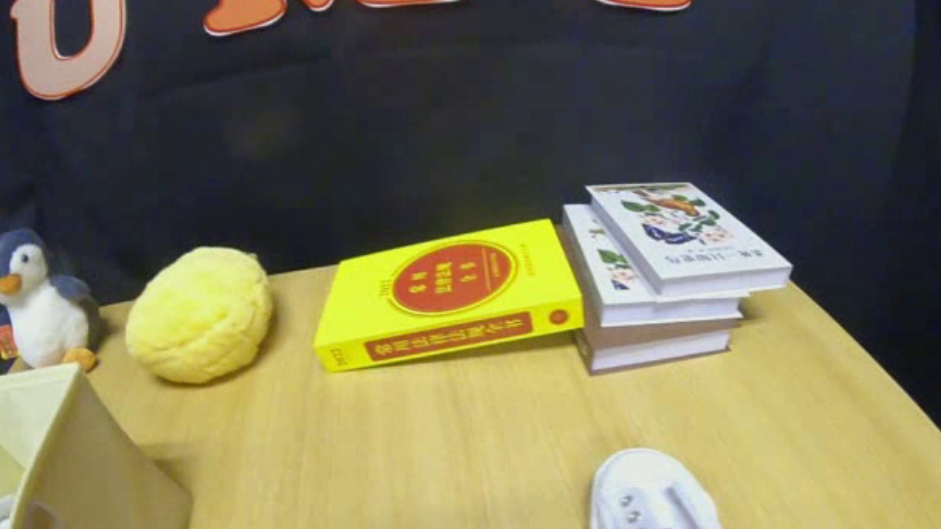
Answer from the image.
Question: What camera-frame translation would place the yellow book located at (x=480, y=290) exactly where the white shoe located at (x=646, y=498) is (left/right, up/down, forward/back)?
Answer: 11.9cm to the right, 17.2cm down and 20.5cm back

Question: To reach the round yellow plush, which way would the yellow book need to slide across the image, right or left?
Answer: Left

Question: To get to the white shoe, does the round yellow plush need to travel up or down in the frame?
Answer: Down

